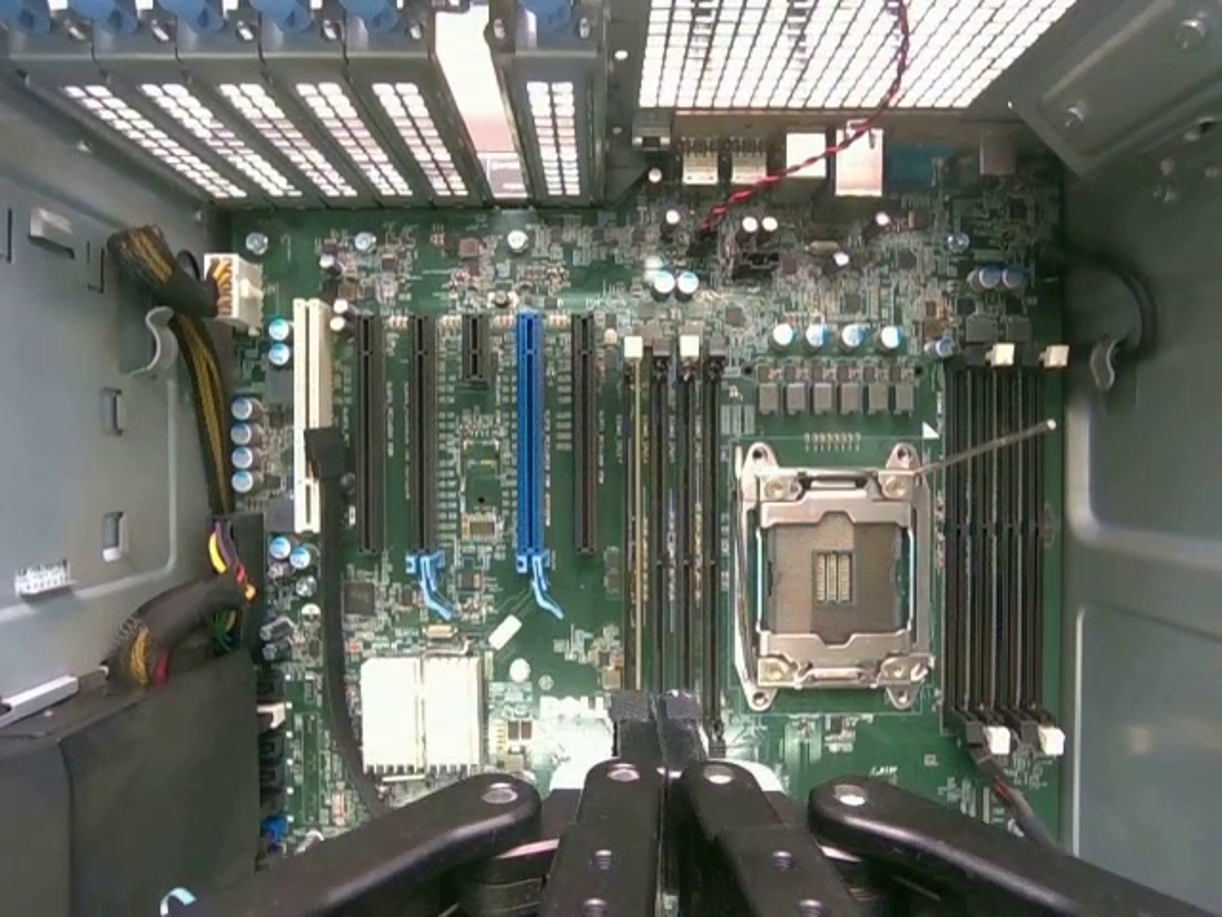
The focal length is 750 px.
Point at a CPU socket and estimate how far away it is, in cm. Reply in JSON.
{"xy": [833, 543], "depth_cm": 28.9}
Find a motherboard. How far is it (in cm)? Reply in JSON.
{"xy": [646, 434], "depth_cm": 28.9}
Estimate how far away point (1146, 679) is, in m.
0.25
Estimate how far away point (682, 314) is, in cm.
29.1
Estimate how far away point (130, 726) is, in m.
0.20
